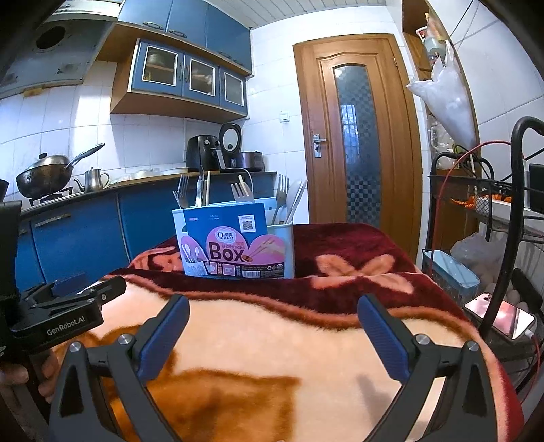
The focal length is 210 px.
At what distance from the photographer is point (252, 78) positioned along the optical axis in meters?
1.47

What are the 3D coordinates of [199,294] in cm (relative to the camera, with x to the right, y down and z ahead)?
(-9.8, 7.8, 25.8)

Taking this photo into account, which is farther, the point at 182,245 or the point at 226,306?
the point at 182,245

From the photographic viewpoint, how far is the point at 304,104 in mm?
1353

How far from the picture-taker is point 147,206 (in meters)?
0.74

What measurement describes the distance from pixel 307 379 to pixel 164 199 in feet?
2.93

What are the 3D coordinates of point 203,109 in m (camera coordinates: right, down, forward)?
(-0.504, -0.926, 1.266)

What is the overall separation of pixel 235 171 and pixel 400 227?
1246 mm

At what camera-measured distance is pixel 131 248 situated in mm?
689

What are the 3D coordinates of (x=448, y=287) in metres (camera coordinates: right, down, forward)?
(0.375, 0.110, 0.317)

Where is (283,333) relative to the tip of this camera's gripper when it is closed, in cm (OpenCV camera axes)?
(0.9, 5.6, 5.4)

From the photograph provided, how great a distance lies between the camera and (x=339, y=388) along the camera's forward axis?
115 millimetres

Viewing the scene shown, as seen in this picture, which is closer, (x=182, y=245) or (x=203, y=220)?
(x=203, y=220)

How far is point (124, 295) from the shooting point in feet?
0.83

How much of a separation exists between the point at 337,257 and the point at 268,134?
59.83 inches

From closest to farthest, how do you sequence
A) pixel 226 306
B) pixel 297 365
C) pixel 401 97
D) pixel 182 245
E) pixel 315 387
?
1. pixel 315 387
2. pixel 297 365
3. pixel 226 306
4. pixel 182 245
5. pixel 401 97

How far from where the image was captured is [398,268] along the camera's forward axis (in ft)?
0.98

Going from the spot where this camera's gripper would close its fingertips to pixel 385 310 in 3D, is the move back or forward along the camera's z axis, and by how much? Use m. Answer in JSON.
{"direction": "back", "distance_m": 0.043}

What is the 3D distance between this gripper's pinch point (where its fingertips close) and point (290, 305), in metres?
0.11

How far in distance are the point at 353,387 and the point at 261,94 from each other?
6.289 feet

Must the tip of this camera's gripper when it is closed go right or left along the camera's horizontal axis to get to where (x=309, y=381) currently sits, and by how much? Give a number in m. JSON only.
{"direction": "right", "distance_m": 0.026}

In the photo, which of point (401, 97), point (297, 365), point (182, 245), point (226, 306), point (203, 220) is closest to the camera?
point (297, 365)

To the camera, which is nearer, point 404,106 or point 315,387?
point 315,387

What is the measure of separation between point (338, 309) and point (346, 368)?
0.08m

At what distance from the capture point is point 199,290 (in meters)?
0.27

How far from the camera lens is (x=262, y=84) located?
1.46 meters

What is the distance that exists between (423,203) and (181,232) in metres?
1.48
